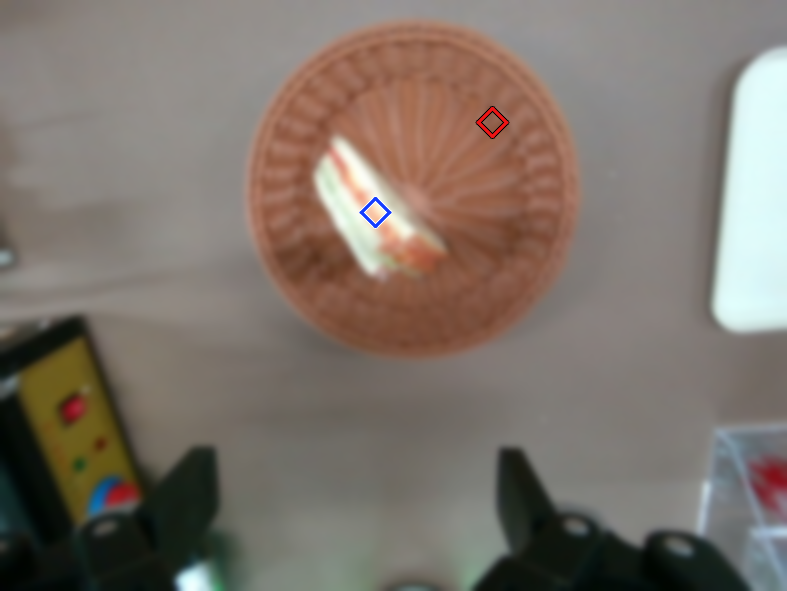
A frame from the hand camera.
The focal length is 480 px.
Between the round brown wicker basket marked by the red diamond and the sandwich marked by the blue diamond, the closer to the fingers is the sandwich.
